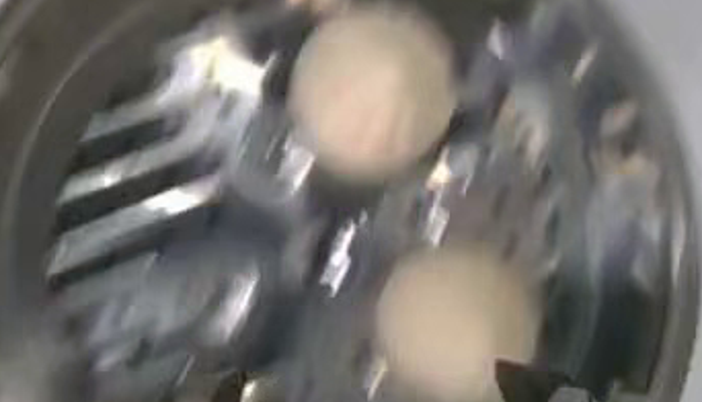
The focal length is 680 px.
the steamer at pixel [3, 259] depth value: 28.3 cm.
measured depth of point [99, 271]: 30.5 cm.
